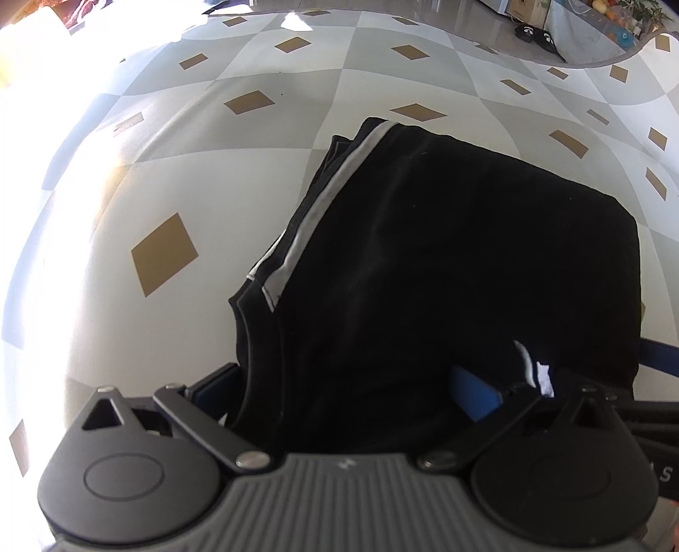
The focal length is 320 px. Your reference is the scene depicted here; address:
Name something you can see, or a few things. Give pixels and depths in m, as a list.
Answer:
- checked tabletop (169, 148): 0.230 m
- folded black garment (467, 254): 0.144 m

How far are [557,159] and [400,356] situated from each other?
25.6 centimetres

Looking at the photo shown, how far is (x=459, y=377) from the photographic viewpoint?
127mm

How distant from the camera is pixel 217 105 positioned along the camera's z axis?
0.270 metres

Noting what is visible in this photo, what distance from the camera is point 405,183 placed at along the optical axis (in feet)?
0.483

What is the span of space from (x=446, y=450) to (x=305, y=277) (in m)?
0.102

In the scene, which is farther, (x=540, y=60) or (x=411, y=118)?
(x=540, y=60)

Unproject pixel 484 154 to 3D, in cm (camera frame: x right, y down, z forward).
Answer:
(7.5, -7.5, 14.9)

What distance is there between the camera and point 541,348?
13.7cm

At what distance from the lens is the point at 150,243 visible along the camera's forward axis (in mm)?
183

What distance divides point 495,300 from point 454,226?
0.041m

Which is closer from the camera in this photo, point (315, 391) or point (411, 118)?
point (315, 391)

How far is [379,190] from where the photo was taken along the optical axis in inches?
5.90

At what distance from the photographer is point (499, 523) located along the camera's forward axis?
0.126 ft

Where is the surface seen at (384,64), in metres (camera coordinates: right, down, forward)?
(0.048, -0.291, 0.325)

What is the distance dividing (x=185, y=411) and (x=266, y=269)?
3.31 inches

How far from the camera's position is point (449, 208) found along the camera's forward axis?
0.146 m
